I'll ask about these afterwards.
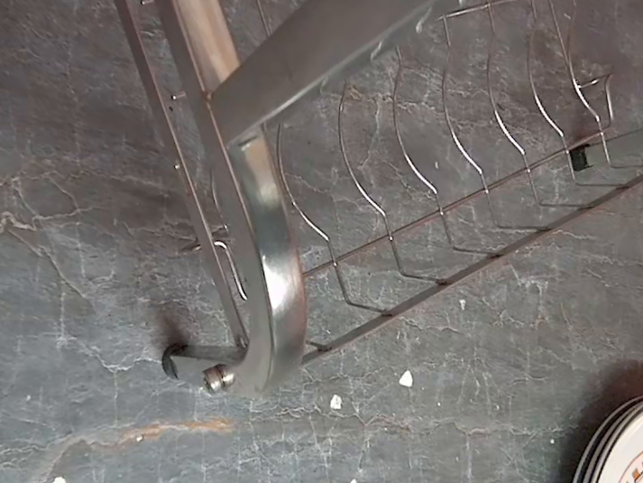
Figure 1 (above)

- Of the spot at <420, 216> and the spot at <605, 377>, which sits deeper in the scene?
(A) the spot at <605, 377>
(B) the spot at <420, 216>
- A
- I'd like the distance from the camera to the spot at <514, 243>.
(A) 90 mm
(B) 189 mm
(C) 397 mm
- C
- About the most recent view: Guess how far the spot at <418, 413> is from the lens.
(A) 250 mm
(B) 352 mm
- B
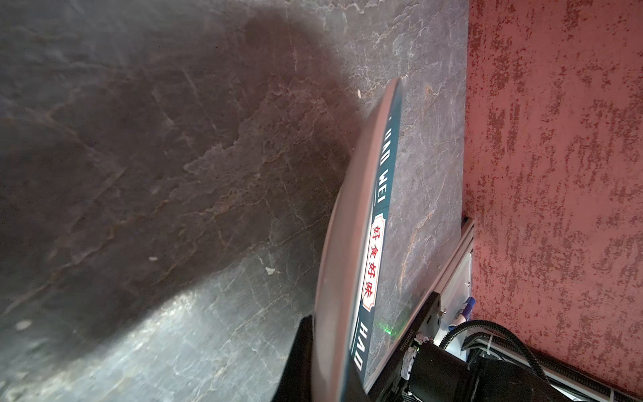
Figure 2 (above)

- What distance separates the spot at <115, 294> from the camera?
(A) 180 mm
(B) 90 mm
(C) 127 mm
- B
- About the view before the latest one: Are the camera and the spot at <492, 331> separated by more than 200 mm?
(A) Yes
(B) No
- A
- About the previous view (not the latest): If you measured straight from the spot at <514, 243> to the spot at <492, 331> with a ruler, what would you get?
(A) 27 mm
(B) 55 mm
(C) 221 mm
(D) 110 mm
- B
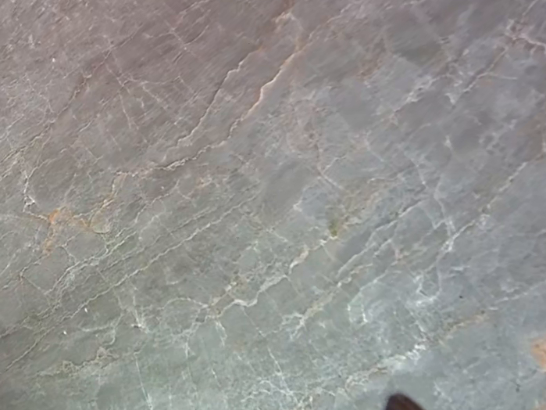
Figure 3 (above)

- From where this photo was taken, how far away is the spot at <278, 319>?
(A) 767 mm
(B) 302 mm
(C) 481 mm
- B
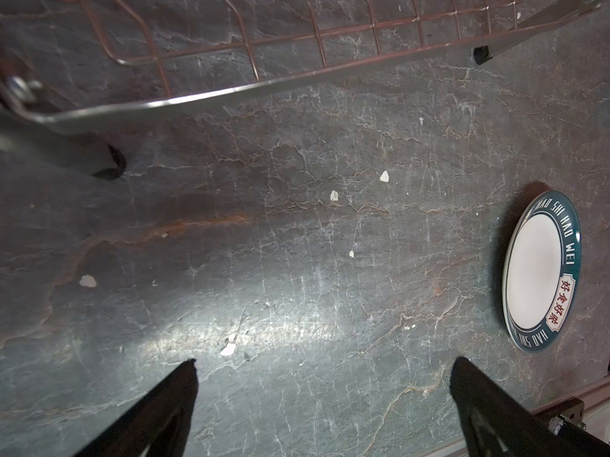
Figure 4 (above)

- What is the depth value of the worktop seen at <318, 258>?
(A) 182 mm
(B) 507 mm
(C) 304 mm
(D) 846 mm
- A
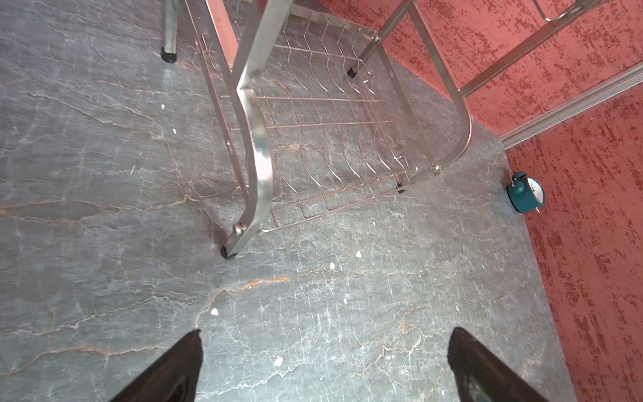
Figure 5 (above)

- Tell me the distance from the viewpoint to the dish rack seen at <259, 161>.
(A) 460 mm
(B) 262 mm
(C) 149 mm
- C
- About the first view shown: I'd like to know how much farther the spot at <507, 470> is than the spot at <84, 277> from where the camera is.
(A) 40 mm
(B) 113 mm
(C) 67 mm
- B
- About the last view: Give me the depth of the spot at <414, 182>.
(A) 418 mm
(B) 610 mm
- A
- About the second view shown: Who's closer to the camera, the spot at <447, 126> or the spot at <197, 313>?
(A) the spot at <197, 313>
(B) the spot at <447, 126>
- A
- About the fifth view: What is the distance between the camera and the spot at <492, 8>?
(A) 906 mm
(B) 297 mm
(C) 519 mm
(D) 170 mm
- C
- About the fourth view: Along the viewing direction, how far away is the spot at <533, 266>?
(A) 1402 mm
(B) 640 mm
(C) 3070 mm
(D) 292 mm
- D
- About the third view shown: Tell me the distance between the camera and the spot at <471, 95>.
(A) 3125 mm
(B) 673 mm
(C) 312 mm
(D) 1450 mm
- C
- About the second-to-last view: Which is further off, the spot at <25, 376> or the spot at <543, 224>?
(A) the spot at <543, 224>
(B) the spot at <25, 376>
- A
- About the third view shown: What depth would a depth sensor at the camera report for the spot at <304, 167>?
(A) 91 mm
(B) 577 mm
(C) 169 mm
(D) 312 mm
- D
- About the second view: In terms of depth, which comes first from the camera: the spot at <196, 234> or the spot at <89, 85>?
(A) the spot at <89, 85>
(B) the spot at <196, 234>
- A
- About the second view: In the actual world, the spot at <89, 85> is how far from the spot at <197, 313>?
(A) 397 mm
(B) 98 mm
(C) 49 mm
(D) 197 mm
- B
